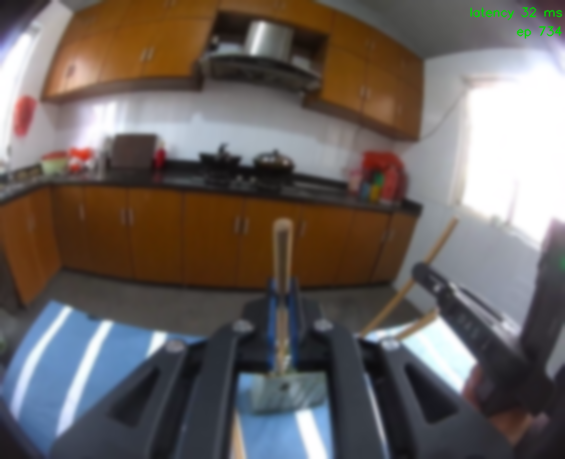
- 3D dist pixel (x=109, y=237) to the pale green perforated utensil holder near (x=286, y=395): 150 cm
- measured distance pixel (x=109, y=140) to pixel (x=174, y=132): 64 cm
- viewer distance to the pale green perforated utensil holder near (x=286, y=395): 23 cm
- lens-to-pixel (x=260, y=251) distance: 146 cm
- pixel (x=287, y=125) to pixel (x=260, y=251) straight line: 112 cm
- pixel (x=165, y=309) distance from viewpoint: 120 cm
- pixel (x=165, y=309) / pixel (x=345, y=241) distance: 138 cm
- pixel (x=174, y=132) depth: 152 cm
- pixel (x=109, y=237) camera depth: 114 cm
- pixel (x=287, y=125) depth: 174 cm
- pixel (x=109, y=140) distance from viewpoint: 133 cm
